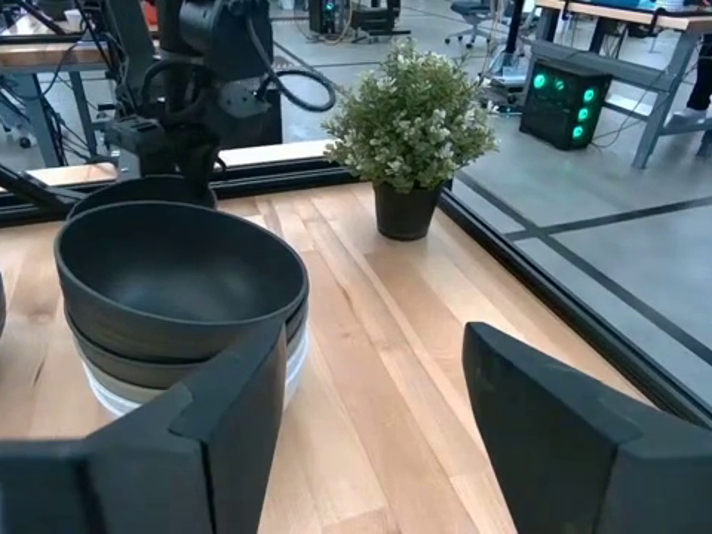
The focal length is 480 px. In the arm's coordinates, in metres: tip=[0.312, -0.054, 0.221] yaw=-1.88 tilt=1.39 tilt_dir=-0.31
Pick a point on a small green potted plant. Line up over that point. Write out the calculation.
Small green potted plant: pixel (410, 126)
Where the gripper would land: below the picture
Gap right in the picture ≈ 0.068 m
Gap up in the picture ≈ 0.412 m
Picture right, in the arm's axes = (cos(yaw), sin(yaw)) = (cos(-1.88), sin(-1.88)) = (-0.304, -0.953)
Picture up, in the arm's axes = (-sin(yaw), cos(yaw)) = (0.953, -0.304)
Move = gap right * picture right + gap up * picture up = 0.068 * (-0.304, -0.953) + 0.412 * (0.953, -0.304) = (0.372, -0.190) m
New position = tip + move = (0.312, -0.054) + (0.372, -0.190) = (0.684, -0.244) m
Distance to move = sqrt(0.372^2 + (-0.190)^2) = 0.418 m
Lined up already (within 0.02 m)? 0.418 >= 0.02, so no
